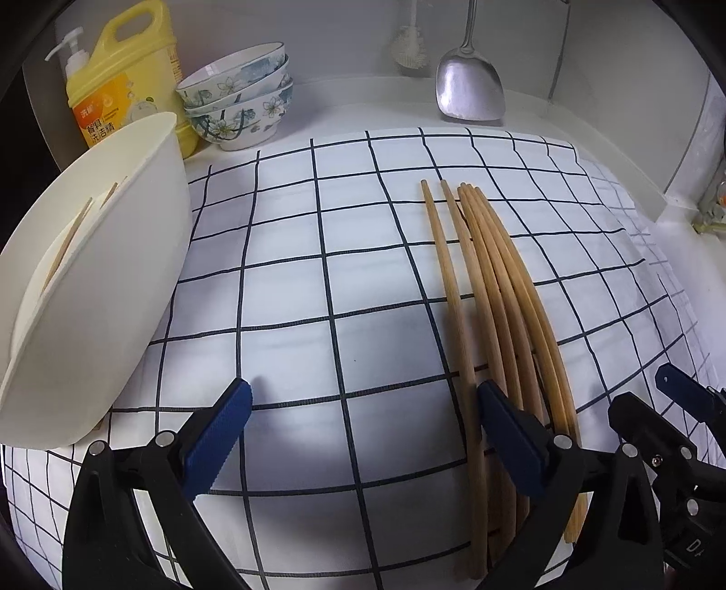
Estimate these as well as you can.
[request] Estimate the camera's range to the surface at (293, 128). Roughly is fine. Answer in a sentence.
[reply] In this image, the depth of the surface at (293, 128) is roughly 0.26 metres.
[request] What's the as-the-crow-flies distance from the surface at (293, 128) to the surface at (308, 264)? Roughly is fine. Answer in a sentence.
[reply] A straight line from the surface at (293, 128) to the surface at (308, 264) would be 0.21 metres long.
[request] Of the two, the surface at (464, 232) and the surface at (539, 392), which is closest to the camera? Answer in a sentence.
[reply] Of the surface at (464, 232) and the surface at (539, 392), the one in front from the camera's view is the surface at (539, 392).
[request] Need depth of the surface at (466, 294) from the camera. Roughly is fine. Answer in a sentence.
[reply] From where the picture was taken, the surface at (466, 294) is about 0.14 metres away.
